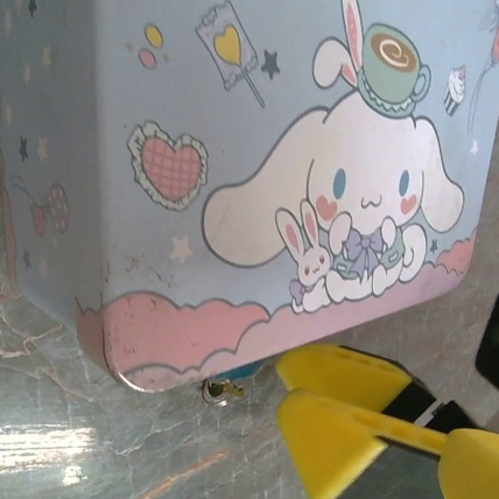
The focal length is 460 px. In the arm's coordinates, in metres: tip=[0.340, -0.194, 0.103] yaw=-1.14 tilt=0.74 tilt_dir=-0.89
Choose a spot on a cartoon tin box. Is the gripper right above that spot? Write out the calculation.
Cartoon tin box: at (243, 180)
Going straight down, the gripper lands at: (40, 328)
Offset right in the picture ≈ 0.024 m
Offset up in the picture ≈ 0.053 m
Picture right, in the arm's axes = (cos(yaw), sin(yaw)) = (cos(-1.14), sin(-1.14)) = (0.418, -0.909)
Picture up, in the arm's axes = (-sin(yaw), cos(yaw)) = (0.909, 0.418)
Move = offset right * picture right + offset up * picture up = 0.024 * (0.418, -0.909) + 0.053 * (0.909, 0.418) = (0.058, 0.000) m
New position = tip + move = (0.340, -0.194) + (0.058, 0.000) = (0.398, -0.194) m
Distance to move = sqrt(0.058^2 + 0.000^2) = 0.058 m
Lined up (within 0.02 m)? 0.058 >= 0.02, so no
